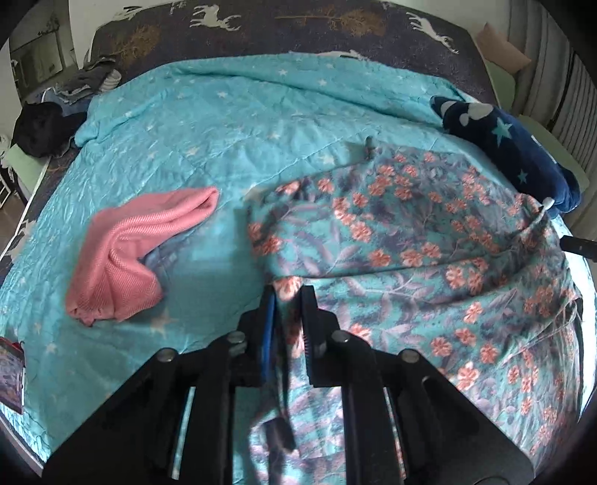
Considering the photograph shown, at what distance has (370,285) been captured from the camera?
0.458 feet

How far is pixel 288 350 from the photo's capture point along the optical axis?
0.356 feet

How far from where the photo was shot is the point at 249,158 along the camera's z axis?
25.7cm

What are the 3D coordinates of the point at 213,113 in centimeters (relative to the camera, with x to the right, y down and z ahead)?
(-18.5, -30.2, 48.8)

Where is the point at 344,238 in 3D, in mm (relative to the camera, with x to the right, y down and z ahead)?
(43, 2, 173)

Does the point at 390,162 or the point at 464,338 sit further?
the point at 390,162

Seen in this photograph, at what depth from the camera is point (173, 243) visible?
0.20 m

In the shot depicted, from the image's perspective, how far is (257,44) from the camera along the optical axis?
59.2cm

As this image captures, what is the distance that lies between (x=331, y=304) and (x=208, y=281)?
94mm

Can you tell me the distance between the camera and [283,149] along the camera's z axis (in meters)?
0.27

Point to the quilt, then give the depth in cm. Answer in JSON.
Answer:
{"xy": [224, 142], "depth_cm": 29.5}

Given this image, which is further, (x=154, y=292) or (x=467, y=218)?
(x=467, y=218)

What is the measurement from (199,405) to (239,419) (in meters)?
0.08

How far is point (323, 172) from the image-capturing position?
8.46 inches

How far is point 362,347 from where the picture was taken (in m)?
0.07

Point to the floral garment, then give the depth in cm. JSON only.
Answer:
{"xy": [410, 254], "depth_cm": 16.6}

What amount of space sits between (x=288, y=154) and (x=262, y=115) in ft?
0.97

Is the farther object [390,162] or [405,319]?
[390,162]

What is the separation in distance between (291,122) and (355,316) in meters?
0.30
